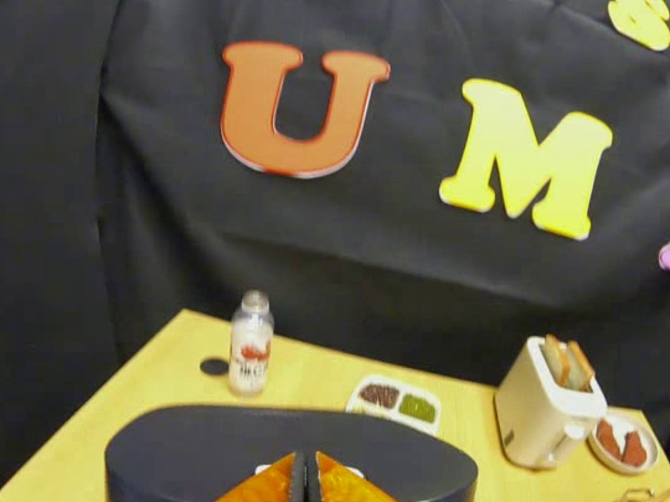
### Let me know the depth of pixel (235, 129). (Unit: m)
0.740 metres.

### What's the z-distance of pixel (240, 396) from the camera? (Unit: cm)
56.4 centimetres.

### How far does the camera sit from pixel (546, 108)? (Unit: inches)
26.1 inches.

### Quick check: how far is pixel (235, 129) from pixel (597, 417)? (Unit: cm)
84.8 centimetres.

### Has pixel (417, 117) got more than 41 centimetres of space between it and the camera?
Yes.

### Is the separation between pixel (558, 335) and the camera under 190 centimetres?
Yes.

